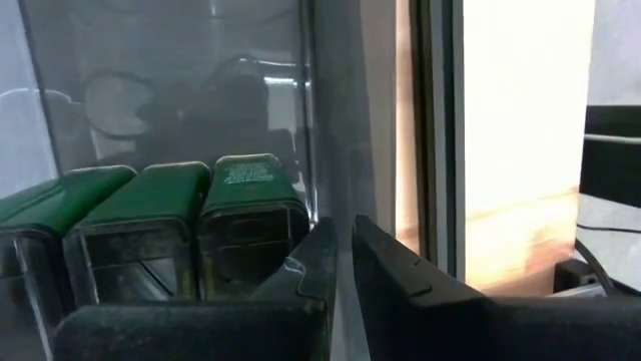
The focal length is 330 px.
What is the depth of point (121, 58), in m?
0.154
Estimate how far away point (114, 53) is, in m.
0.153
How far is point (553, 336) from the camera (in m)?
0.037
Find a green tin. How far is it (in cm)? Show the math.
Position in the image: (254, 219)
Opposite edges: (200, 228), (309, 223)
Size in pixels = √((309 − 200)² + (228 − 223)²) = 109 px
True size ≈ 3.3 cm
Depth = focal length × true size / size in pixels = 330 × 3.3 / 109 = 10.0 cm
